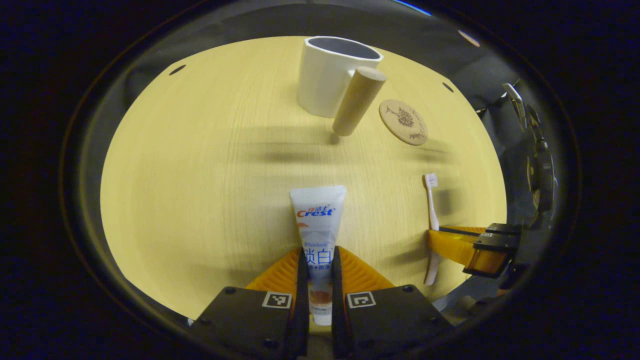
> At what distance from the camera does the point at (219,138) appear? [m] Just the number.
0.155
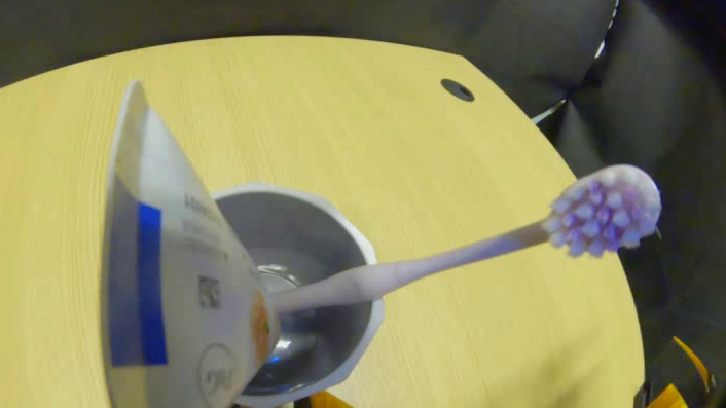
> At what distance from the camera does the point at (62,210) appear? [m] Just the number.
0.174
